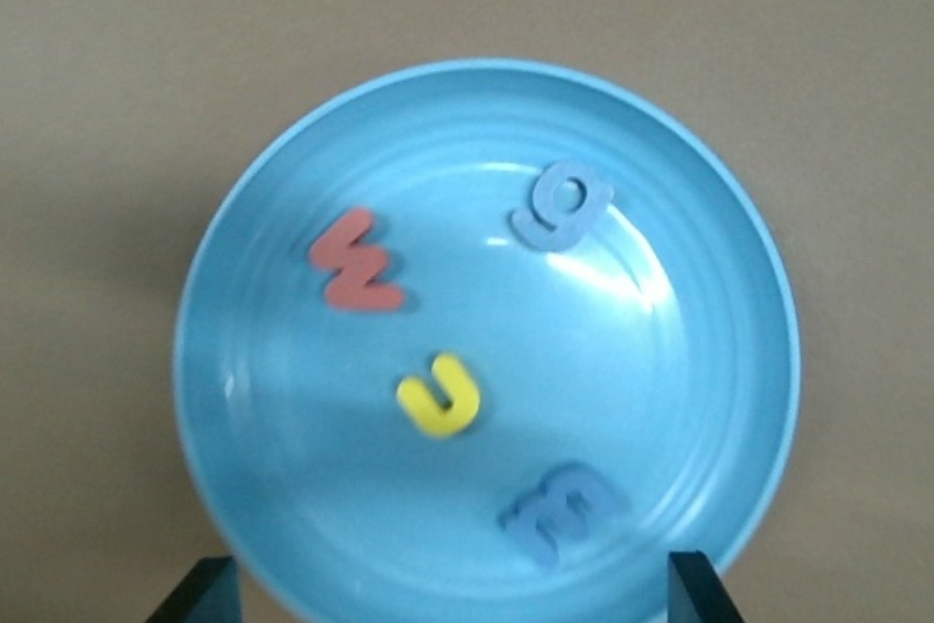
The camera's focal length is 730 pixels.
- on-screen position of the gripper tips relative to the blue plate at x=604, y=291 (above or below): Below
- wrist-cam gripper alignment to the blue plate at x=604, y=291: Right: 4.6 cm, then up: 5.2 cm
